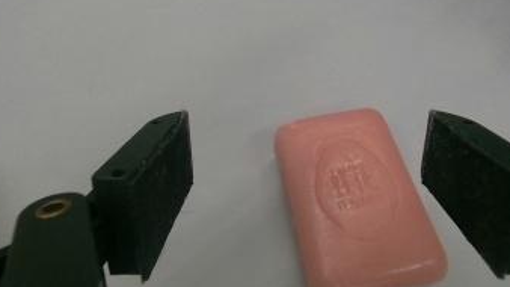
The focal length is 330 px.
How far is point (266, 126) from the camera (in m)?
0.179
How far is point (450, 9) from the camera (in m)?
0.228
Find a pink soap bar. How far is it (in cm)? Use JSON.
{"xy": [371, 251], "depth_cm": 11.8}
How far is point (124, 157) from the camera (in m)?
0.072
